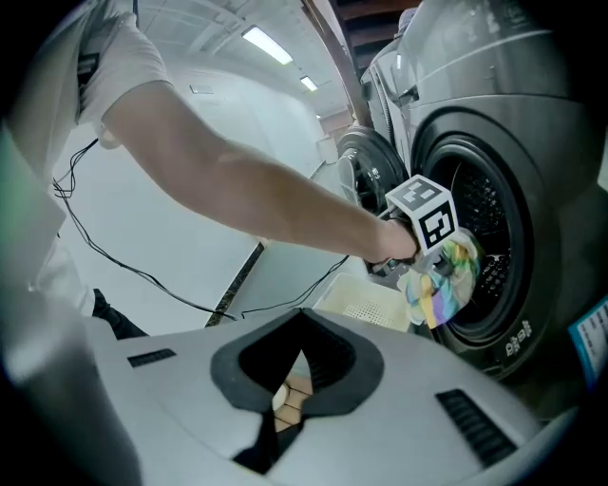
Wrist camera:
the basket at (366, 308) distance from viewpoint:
0.62 metres
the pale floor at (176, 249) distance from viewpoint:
0.76 metres
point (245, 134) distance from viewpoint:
1.41 metres
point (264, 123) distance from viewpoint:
1.74 metres
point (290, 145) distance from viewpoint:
2.35 metres
